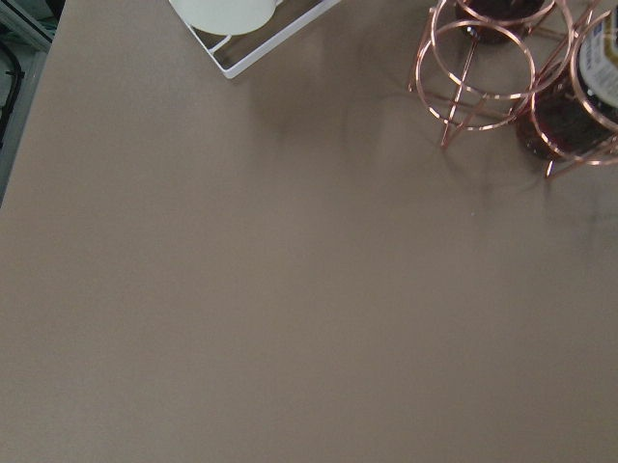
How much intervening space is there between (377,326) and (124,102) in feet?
1.071

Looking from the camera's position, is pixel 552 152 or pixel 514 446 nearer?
pixel 514 446

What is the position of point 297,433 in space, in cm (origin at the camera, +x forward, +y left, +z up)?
(38.7, 1.0, -17.2)

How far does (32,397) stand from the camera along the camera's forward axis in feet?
1.305

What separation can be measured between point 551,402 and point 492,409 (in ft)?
0.169

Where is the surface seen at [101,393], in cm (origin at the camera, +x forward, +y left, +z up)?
(39.7, 18.4, -14.1)

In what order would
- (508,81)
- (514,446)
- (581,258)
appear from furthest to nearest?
(508,81) → (581,258) → (514,446)

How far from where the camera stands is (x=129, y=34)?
1.500ft

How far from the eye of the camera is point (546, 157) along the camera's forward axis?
1.377ft

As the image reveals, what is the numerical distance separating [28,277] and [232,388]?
217mm

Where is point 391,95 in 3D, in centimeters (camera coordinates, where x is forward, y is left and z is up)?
(43.9, -8.0, 13.6)

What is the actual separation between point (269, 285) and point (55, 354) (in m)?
0.203

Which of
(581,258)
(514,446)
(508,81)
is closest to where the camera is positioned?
(514,446)

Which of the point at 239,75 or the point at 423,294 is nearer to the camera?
the point at 423,294

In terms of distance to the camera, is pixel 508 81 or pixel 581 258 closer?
pixel 581 258

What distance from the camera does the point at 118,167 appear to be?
433mm

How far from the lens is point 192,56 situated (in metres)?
0.447

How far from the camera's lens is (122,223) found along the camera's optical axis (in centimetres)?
42.3

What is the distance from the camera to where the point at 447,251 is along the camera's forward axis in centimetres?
41.1

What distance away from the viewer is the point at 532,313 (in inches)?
15.75

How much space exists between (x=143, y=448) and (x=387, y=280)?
259 mm

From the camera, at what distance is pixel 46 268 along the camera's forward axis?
0.418m

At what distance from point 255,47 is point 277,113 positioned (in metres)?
0.071
